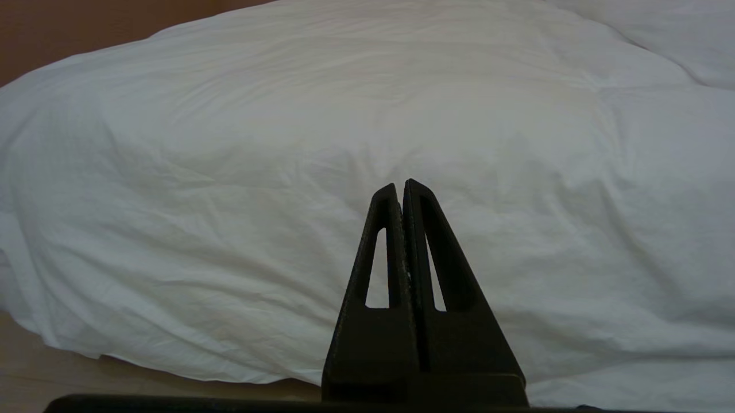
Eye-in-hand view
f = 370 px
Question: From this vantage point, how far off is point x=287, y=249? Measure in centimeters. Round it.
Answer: 50 cm

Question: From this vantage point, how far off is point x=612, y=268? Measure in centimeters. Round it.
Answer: 44 cm

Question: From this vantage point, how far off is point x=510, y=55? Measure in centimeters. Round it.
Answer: 74 cm

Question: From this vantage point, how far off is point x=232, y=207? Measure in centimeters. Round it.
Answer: 50 cm

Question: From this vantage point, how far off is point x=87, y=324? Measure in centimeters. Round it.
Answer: 56 cm

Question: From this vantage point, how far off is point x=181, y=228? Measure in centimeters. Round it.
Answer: 52 cm

